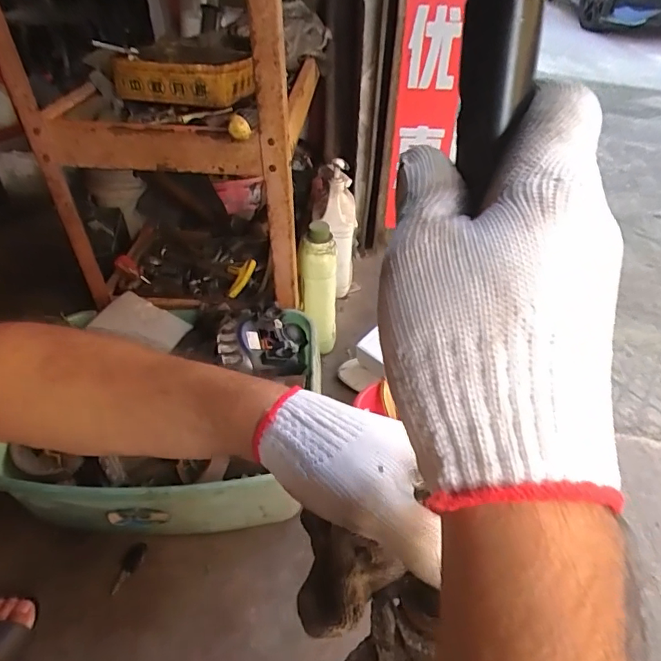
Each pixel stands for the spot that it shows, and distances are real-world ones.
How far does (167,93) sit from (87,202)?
57.5 centimetres

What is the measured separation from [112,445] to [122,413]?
3.4cm

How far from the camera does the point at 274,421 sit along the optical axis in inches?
9.95

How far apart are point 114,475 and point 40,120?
1.602 ft

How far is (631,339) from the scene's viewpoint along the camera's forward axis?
113.2 cm

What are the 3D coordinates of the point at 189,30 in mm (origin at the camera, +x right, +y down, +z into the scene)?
(-329, -697, 1133)

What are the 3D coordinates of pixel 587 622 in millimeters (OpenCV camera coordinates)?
(55, 63, 105)

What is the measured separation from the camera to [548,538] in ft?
0.365

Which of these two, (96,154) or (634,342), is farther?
(634,342)

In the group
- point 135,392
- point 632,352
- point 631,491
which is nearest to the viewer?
point 135,392

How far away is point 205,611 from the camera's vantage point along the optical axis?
0.638m

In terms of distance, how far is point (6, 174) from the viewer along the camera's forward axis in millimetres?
1452

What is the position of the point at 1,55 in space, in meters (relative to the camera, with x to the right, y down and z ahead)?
(-0.420, -0.351, 0.623)

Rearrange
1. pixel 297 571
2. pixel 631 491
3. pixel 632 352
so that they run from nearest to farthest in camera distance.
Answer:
pixel 297 571 → pixel 631 491 → pixel 632 352

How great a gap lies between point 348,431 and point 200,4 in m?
1.097

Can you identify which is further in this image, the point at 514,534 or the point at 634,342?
the point at 634,342

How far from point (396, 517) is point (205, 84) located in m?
0.725

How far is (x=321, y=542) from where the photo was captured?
25.7 cm

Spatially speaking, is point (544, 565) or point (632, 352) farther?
point (632, 352)

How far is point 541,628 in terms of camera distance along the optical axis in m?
0.106

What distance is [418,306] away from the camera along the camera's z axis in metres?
0.134

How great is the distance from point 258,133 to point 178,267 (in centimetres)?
42.2

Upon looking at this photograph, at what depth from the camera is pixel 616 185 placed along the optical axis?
2.051 m
